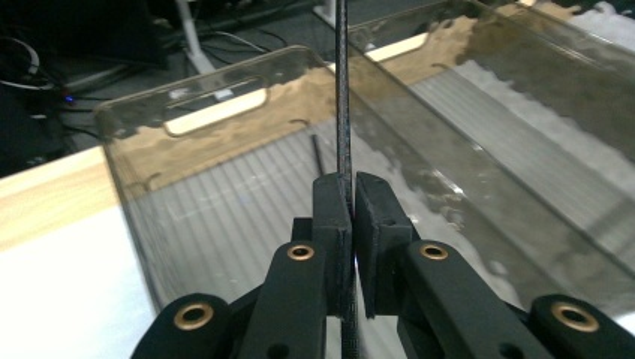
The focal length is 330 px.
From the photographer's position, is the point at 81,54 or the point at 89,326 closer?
the point at 89,326

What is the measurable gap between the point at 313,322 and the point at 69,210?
0.271 m

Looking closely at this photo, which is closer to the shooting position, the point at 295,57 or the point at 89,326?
the point at 89,326

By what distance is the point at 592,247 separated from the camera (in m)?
0.155

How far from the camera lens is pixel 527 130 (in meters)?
0.308

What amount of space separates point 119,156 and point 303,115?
152mm

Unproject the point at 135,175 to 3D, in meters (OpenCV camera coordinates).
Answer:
(-0.135, -0.003, 0.240)

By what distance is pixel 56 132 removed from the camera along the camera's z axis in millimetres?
1076

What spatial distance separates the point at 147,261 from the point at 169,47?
5.396 ft

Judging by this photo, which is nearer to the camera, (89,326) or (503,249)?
(503,249)

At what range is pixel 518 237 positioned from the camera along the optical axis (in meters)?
0.191

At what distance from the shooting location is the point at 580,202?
0.261 m

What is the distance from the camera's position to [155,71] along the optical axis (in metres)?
1.423

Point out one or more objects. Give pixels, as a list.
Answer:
- thin black chopstick [343,112]

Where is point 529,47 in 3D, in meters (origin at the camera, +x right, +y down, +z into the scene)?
(0.203, -0.127, 0.309)

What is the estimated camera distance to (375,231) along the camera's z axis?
7.7 cm

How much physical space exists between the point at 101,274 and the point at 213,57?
4.835ft

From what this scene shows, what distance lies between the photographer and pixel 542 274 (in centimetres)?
14.5
